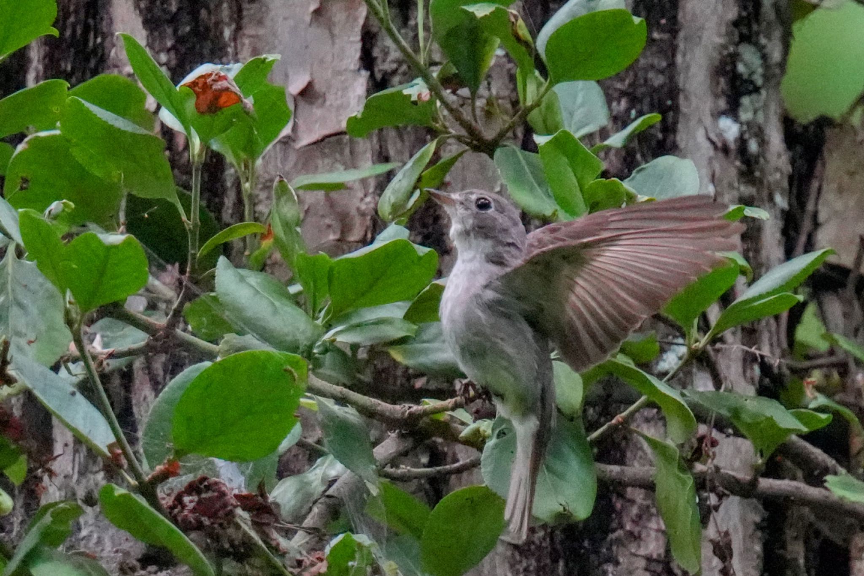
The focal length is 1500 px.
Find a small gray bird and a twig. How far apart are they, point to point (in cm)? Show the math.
Small gray bird: at (562, 302), depth ≈ 60.8 cm
Twig: at (428, 471), depth ≈ 57.2 cm
Offset across the image ≈ 8.4 cm
Depth offset = 60.8 − 57.2 = 3.6 cm
Total distance = √(offset across the image² + depth offset²) = √(8.4² + 3.6²) = 9.1 cm
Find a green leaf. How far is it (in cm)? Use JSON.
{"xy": [758, 418], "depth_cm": 53.1}
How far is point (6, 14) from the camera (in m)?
0.460
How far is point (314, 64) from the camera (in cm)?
66.2
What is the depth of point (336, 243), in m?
0.641
